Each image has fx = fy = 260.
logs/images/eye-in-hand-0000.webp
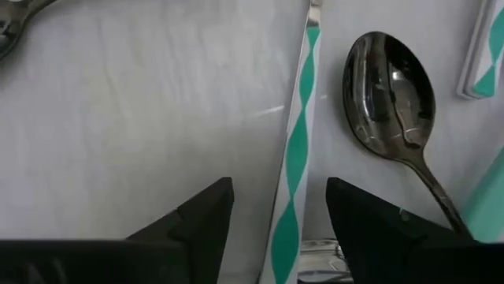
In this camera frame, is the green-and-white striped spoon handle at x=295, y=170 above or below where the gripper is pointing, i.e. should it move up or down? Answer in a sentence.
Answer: In this camera frame, the fingers aim at the green-and-white striped spoon handle at x=295, y=170 once they move up.
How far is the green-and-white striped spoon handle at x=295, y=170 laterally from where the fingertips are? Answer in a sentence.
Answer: The left-right offset of the green-and-white striped spoon handle at x=295, y=170 with respect to the end effector is 0.5 cm right.
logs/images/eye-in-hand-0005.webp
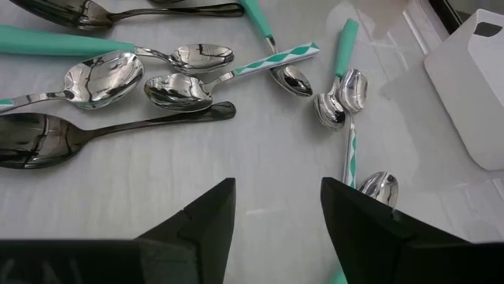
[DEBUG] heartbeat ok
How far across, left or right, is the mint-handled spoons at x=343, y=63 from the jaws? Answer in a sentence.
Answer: Compared with the fingertips, the mint-handled spoons at x=343, y=63 sits off to the side by 9.1 cm right.
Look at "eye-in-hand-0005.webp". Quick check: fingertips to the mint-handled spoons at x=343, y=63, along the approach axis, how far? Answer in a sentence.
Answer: Along the tool axis, the mint-handled spoons at x=343, y=63 sits beyond the tool tip by 20.6 cm.
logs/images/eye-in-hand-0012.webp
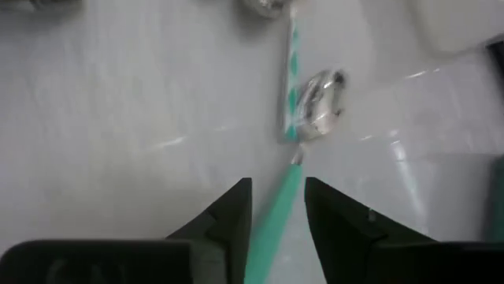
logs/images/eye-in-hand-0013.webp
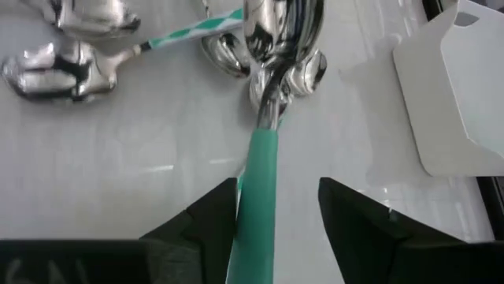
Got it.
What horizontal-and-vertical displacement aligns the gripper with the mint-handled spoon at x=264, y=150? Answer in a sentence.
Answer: Aiming the tool tip at the mint-handled spoon at x=264, y=150 without moving forward requires 0.6 cm left and 1.8 cm up.
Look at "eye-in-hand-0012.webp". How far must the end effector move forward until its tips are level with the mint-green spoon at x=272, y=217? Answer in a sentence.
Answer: The along-axis distance from the fingertips to the mint-green spoon at x=272, y=217 works out to 3.8 cm.
